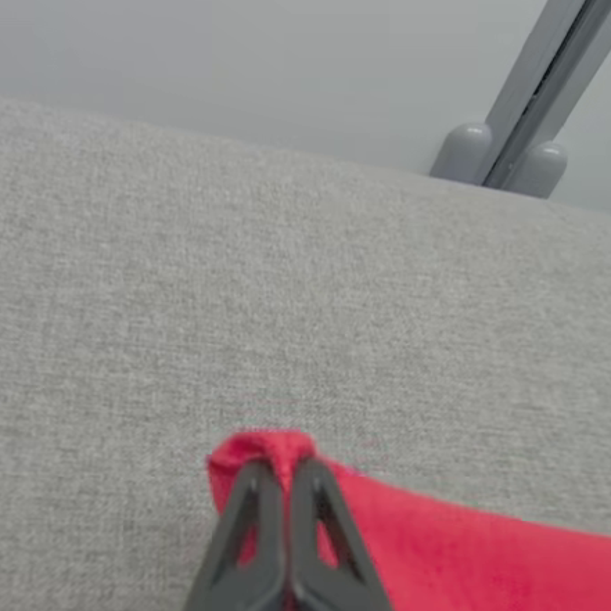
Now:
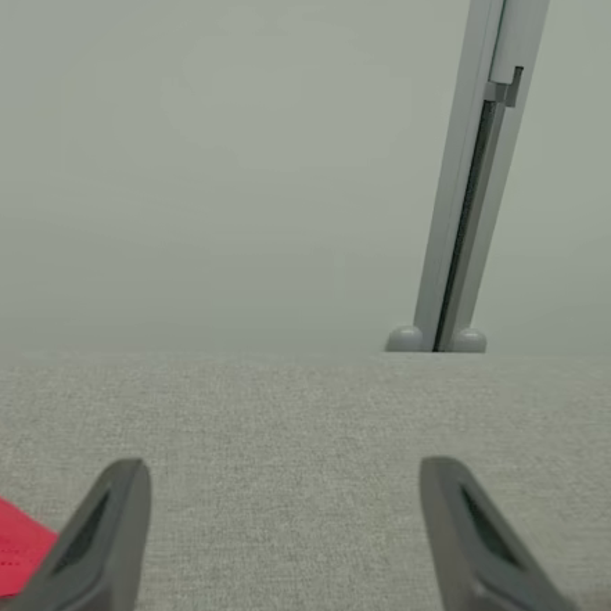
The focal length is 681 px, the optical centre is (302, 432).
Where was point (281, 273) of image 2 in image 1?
[330, 8]
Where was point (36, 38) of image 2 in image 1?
out of view
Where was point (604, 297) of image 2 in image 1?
out of view
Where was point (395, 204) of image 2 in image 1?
out of view
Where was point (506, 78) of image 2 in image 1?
out of view
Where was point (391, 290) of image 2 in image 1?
[470, 68]
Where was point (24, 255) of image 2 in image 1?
out of view
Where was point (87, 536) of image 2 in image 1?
on the gripper
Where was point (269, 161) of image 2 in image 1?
out of view
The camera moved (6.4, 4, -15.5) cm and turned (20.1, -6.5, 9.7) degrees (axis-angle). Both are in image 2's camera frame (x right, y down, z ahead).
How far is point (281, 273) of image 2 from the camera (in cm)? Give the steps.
Match in image 1: (330, 8)
Lens distortion: too large to triangulate
Depth by eye ≈ 70.5 cm
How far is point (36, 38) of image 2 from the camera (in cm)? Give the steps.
Match in image 1: out of view, so can't triangulate
Depth by eye ≈ 56.7 cm
